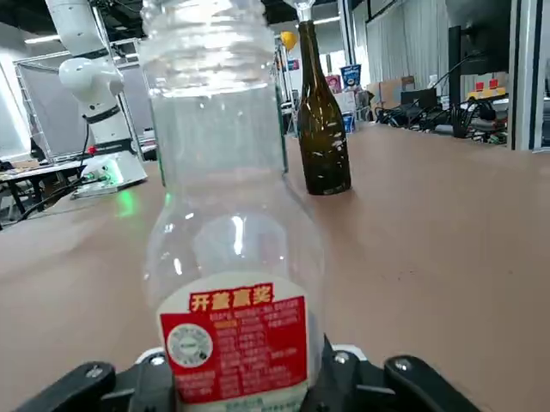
From the end effector fingertips to the label it is 6.9 centimetres.
